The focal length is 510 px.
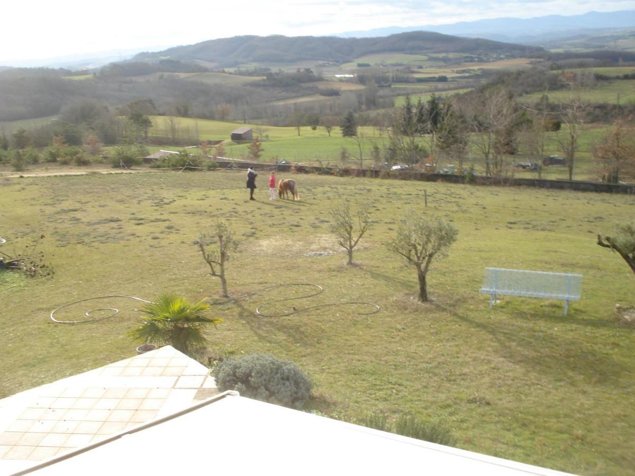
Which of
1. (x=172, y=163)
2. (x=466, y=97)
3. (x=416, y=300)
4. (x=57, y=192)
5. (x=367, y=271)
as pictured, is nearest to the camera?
(x=416, y=300)

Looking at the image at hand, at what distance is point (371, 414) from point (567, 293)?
221 inches

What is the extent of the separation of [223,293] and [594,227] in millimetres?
14973

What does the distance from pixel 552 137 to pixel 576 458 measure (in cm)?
4681

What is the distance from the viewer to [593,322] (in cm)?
962

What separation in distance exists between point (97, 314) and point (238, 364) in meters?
5.22

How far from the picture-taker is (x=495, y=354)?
8.44 metres

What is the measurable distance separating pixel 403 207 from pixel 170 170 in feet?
57.5

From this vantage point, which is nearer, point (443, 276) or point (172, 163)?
point (443, 276)

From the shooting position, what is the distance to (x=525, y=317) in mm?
9938

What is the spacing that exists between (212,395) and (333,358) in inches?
98.8

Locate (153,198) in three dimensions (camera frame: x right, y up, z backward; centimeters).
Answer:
(-746, 182, -2303)

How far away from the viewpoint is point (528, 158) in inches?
1676

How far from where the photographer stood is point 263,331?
372 inches

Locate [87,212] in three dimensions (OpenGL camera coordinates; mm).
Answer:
(-8999, 982, -19797)

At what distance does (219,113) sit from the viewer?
79625 millimetres

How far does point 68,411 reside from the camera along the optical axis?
20.2 ft

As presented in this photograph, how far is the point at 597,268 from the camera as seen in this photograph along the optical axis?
13070 mm

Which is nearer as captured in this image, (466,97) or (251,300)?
(251,300)

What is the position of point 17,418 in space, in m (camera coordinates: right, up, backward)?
(-3.58, -2.15, -6.05)

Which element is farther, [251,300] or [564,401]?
[251,300]

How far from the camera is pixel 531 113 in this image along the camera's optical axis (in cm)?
5497

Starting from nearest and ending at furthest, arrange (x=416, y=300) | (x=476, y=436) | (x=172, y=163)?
(x=476, y=436), (x=416, y=300), (x=172, y=163)
